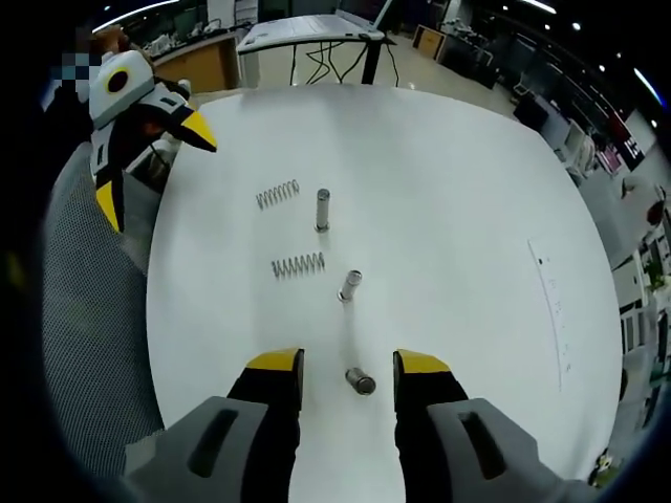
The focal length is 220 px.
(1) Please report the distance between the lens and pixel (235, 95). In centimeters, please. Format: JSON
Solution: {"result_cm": 35.8}
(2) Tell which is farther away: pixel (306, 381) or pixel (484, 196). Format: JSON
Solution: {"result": "pixel (484, 196)"}
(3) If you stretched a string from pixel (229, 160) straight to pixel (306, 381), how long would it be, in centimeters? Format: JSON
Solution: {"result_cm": 30.7}
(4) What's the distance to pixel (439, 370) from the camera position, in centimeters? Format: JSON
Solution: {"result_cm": 7.9}
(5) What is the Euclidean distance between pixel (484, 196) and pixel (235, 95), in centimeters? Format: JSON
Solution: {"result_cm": 54.8}
